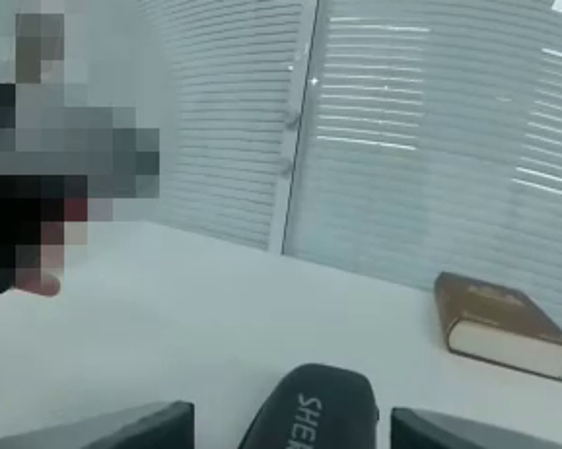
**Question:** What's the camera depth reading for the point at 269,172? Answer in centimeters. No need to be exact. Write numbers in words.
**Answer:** Sixty-five centimetres.

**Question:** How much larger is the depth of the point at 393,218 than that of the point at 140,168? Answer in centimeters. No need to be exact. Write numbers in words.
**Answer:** Forty-five centimetres.

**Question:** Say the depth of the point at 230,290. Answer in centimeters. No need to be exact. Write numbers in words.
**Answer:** Forty-two centimetres.

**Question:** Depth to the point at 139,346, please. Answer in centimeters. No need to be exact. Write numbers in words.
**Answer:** Twenty-five centimetres.

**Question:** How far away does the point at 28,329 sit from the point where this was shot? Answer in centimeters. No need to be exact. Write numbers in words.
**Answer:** Twenty-four centimetres.

